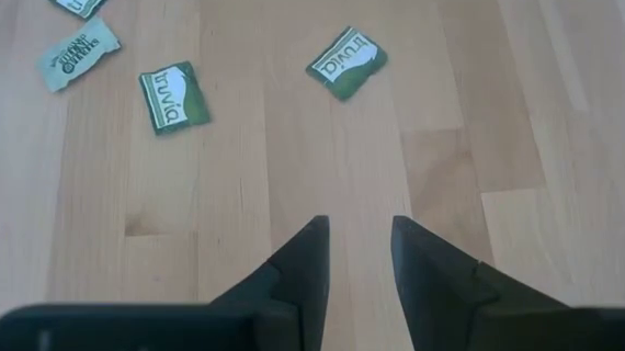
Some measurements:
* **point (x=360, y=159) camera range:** 242 mm.
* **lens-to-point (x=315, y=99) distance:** 257 mm.
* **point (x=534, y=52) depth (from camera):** 266 mm.
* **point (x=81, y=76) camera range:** 265 mm.
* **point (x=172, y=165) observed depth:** 244 mm.
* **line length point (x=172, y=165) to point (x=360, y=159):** 127 mm.
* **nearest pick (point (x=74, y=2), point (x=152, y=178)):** Point (x=152, y=178).
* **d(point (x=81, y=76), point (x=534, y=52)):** 339 mm.
